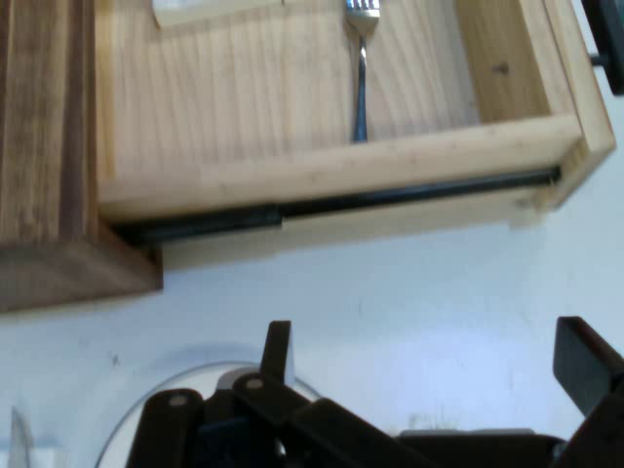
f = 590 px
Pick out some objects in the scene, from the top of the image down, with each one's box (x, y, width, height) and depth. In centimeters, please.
wooden drawer: [0, 0, 614, 309], 45.9 cm
white plate: [97, 363, 223, 105], 39.7 cm
knife: [8, 408, 23, 60], 41.6 cm

